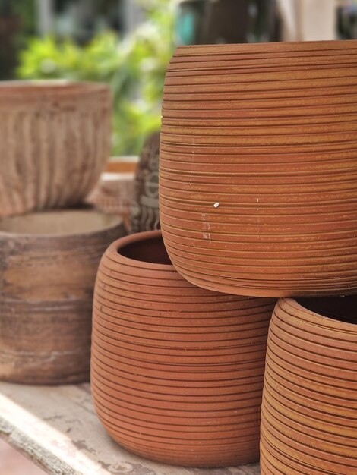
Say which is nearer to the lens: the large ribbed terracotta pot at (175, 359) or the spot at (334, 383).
the spot at (334, 383)
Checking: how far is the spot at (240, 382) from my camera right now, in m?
1.49 m
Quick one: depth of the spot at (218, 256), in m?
1.39 m
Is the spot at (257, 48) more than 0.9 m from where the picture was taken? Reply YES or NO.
YES
